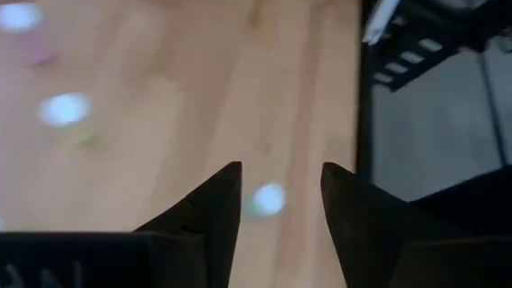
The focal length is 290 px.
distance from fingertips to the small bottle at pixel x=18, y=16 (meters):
0.280
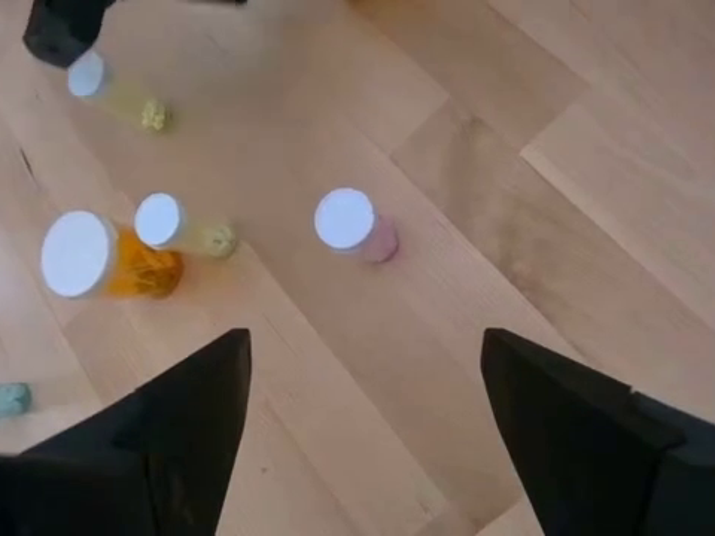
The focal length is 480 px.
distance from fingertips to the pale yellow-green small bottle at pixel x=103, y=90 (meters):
0.238
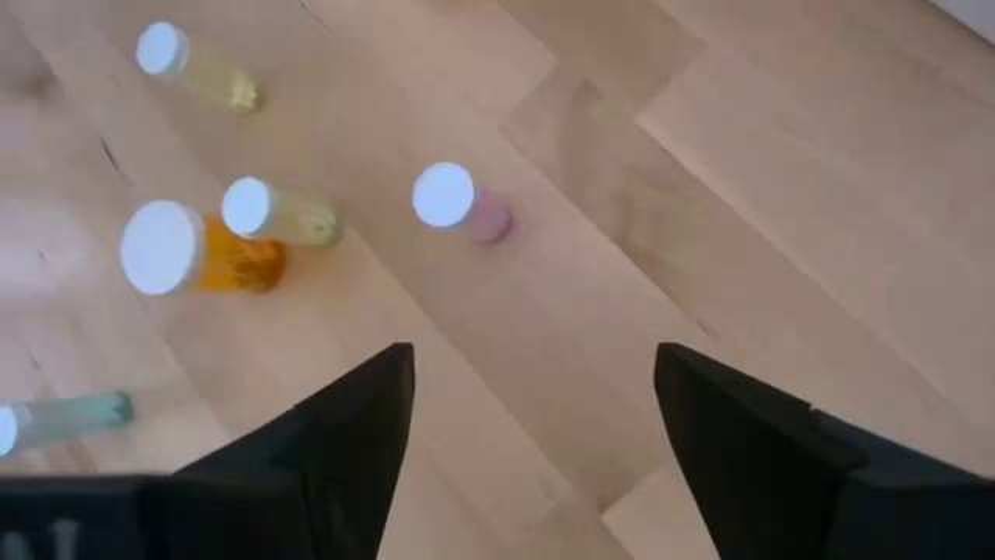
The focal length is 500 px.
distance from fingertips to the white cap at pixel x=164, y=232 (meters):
0.207
